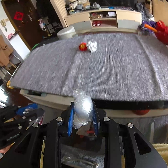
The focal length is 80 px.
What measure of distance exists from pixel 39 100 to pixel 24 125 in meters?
0.464

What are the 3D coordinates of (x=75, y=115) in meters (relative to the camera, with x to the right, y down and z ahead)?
(-0.012, 0.049, 0.114)

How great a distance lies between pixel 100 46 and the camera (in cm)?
32.7

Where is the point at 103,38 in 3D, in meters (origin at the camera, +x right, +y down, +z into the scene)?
(0.105, -0.245, 0.368)

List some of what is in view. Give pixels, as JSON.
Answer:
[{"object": "clear crumpled plastic bag", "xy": [83, 110]}]

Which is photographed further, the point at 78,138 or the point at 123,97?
the point at 78,138

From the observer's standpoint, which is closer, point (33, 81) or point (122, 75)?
point (122, 75)

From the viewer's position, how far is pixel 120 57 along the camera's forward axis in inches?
10.36

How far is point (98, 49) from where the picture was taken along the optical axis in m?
0.319

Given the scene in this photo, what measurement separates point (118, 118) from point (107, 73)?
39.2cm

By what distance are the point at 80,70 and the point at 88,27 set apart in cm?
148.7

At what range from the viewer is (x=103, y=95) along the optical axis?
7.95 inches

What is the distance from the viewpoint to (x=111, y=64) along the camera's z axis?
0.253 metres

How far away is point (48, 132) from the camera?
0.056 meters

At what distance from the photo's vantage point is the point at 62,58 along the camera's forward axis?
342 millimetres

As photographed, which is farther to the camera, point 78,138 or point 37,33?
point 37,33

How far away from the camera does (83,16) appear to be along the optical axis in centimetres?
110.1

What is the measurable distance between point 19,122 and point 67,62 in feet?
0.908
